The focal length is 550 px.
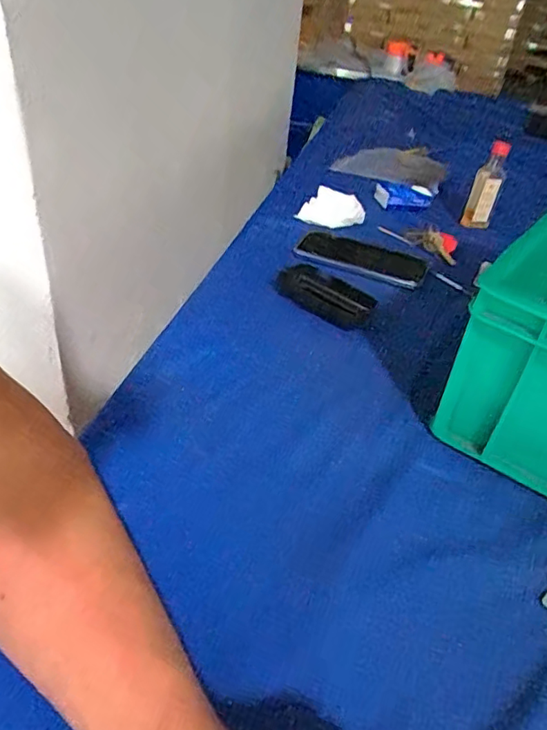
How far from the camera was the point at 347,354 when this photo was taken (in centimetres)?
55.2

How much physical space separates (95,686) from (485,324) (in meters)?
0.32

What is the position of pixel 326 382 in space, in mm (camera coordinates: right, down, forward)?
(52, 17, 538)

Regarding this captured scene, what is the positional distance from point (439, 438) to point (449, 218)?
495 mm

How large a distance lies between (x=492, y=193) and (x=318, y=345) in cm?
41.2

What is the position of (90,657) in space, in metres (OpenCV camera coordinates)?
(-0.081, 0.130, 0.242)

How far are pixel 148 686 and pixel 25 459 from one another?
0.443ft

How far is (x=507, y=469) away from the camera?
42.6 centimetres

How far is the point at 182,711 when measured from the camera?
9.13 inches

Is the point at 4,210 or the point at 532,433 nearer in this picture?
the point at 532,433

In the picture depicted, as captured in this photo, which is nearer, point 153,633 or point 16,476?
point 153,633

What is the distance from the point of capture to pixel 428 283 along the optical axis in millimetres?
641

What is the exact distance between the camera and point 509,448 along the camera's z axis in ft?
1.38

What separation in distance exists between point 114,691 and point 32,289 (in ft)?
2.19

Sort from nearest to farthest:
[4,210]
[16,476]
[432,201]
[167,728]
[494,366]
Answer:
[167,728] → [16,476] → [494,366] → [4,210] → [432,201]

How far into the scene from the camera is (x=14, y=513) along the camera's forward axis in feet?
0.93

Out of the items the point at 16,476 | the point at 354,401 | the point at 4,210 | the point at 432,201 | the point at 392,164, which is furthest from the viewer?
the point at 392,164

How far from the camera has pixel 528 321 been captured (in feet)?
1.17

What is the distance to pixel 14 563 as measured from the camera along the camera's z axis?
27.3cm

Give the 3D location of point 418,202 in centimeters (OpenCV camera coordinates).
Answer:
(22.0, -24.6, 83.0)

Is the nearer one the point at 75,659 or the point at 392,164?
the point at 75,659

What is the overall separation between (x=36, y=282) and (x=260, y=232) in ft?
1.11

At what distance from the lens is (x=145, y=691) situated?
233 millimetres
